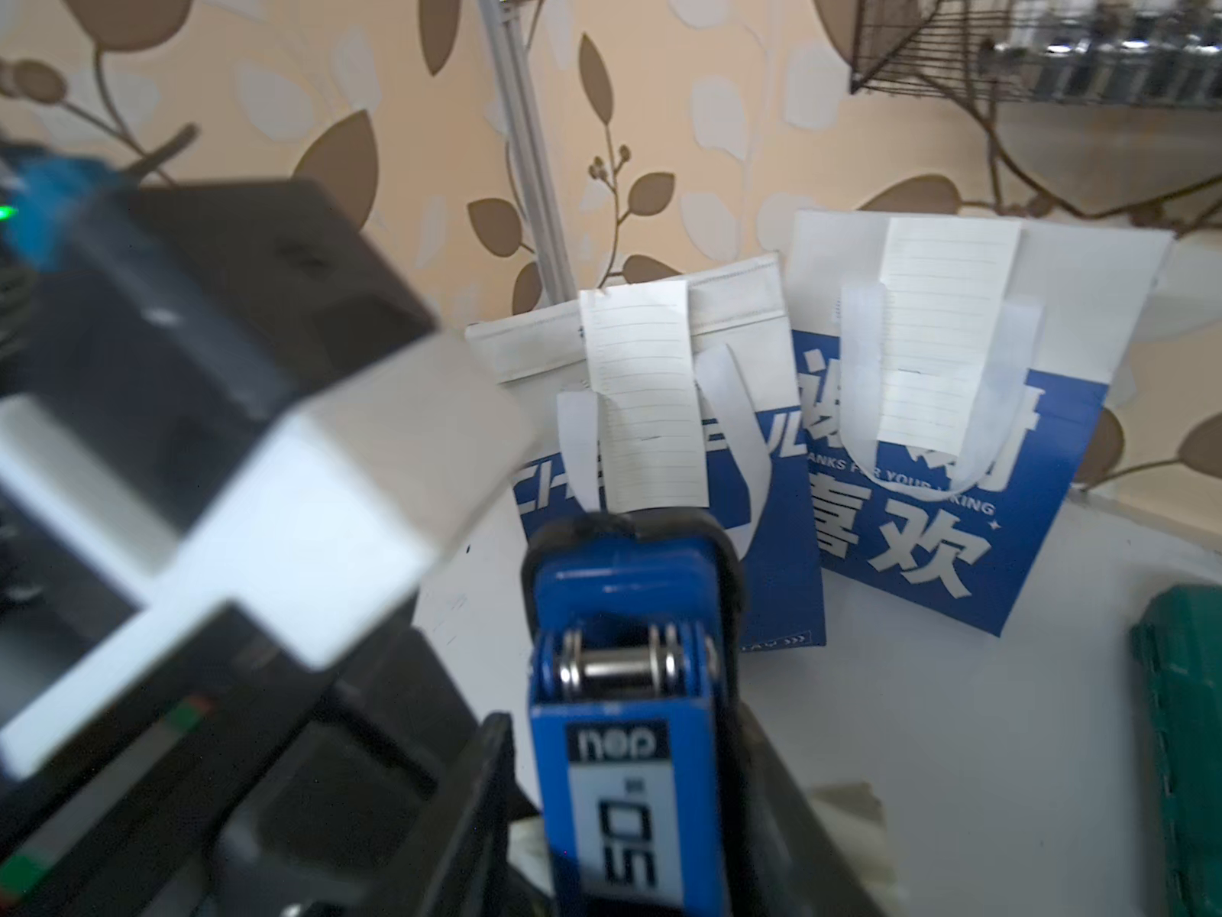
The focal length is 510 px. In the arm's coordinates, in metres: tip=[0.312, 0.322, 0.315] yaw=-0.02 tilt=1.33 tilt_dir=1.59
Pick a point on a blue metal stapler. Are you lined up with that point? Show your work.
Blue metal stapler: pixel (625, 754)
Where the gripper would land, going straight down: (608, 742)
Error right in the image ≈ 0.006 m
Error up in the image ≈ -0.011 m
Image right, in the arm's axes = (cos(yaw), sin(yaw)) = (cos(-0.02), sin(-0.02)) = (1.000, -0.020)
Image up, in the arm's axes = (-sin(yaw), cos(yaw)) = (0.020, 1.000)
Move = error right × image right + error up × image up = 0.006 × (1.000, -0.020) + (-0.011) × (0.020, 1.000) = (0.006, -0.011) m
Goal = tip + move = (0.312, 0.322) + (0.006, -0.011) = (0.318, 0.311) m
Distance to move = √(0.006² + (-0.011)²) = 0.013 m
Lined up (within 0.02 m)? 0.013 < 0.02, so yes
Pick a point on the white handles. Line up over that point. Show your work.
White handles: pixel (860, 357)
Where the gripper would land, going straight down: (608, 742)
Error right in the image ≈ 0.157 m
Error up in the image ≈ 0.272 m
Image right, in the arm's axes = (cos(yaw), sin(yaw)) = (cos(-0.02), sin(-0.02)) = (1.000, -0.020)
Image up, in the arm's axes = (-sin(yaw), cos(yaw)) = (0.020, 1.000)
Move = error right × image right + error up × image up = 0.157 × (1.000, -0.020) + 0.272 × (0.020, 1.000) = (0.162, 0.269) m
Goal = tip + move = (0.312, 0.322) + (0.162, 0.269) = (0.474, 0.591) m
Distance to move = √(0.162² + 0.269²) = 0.314 m
Lined up to begin with (within 0.02 m)? 0.314 ≥ 0.02, so no
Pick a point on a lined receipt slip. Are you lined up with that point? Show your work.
Lined receipt slip: pixel (942, 334)
Where the gripper would land, going straight down: (608, 742)
Error right in the image ≈ 0.204 m
Error up in the image ≈ 0.265 m
Image right, in the arm's axes = (cos(yaw), sin(yaw)) = (cos(-0.02), sin(-0.02)) = (1.000, -0.020)
Image up, in the arm's axes = (-sin(yaw), cos(yaw)) = (0.020, 1.000)
Move = error right × image right + error up × image up = 0.204 × (1.000, -0.020) + 0.265 × (0.020, 1.000) = (0.209, 0.261) m
Goal = tip + move = (0.312, 0.322) + (0.209, 0.261) = (0.521, 0.583) m
Distance to move = √(0.209² + 0.261²) = 0.334 m
Lined up (within 0.02 m)? 0.334 ≥ 0.02, so no
